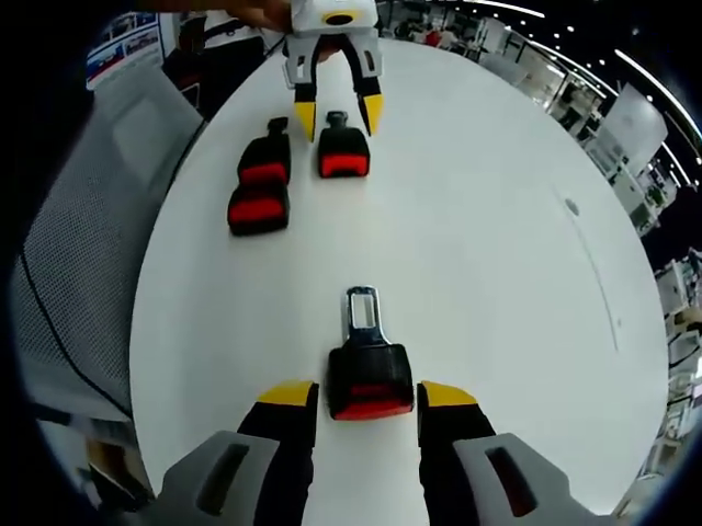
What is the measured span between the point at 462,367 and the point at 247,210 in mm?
212

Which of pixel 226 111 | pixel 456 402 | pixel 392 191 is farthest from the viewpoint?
pixel 226 111

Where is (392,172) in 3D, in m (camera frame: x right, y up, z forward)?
(0.037, 0.109, 0.240)

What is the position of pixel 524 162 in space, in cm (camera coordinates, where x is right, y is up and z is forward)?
(29.9, 19.5, 30.6)

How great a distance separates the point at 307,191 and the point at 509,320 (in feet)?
0.753

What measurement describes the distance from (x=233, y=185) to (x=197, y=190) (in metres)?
0.050

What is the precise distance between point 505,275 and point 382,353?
151mm

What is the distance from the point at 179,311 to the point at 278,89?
446 mm

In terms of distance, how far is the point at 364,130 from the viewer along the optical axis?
276mm

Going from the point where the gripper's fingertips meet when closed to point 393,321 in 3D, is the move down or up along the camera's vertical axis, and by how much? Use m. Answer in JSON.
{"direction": "up", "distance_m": 0.024}

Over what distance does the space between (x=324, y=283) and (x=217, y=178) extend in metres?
0.187

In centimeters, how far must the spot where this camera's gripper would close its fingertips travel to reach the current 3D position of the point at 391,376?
1.6

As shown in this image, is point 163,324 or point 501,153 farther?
point 501,153

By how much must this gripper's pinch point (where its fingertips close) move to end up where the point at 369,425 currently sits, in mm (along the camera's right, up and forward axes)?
(3, -46, 10)

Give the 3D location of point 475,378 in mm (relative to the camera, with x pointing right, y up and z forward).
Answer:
(93, -86, 154)

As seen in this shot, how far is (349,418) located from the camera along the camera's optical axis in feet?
0.409

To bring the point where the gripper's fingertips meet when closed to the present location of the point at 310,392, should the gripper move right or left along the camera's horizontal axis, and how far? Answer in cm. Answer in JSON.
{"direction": "left", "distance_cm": 2.5}

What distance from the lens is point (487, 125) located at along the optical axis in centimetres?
35.0

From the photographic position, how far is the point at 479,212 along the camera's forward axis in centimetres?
22.9

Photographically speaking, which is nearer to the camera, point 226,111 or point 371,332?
point 371,332

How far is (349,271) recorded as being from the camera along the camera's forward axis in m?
0.185

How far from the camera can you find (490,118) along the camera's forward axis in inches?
14.75

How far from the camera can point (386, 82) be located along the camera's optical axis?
389 mm

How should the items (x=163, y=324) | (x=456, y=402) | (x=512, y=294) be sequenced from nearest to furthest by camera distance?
(x=456, y=402) < (x=163, y=324) < (x=512, y=294)

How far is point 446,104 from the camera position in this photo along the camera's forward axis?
365 mm

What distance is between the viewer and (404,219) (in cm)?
21.2
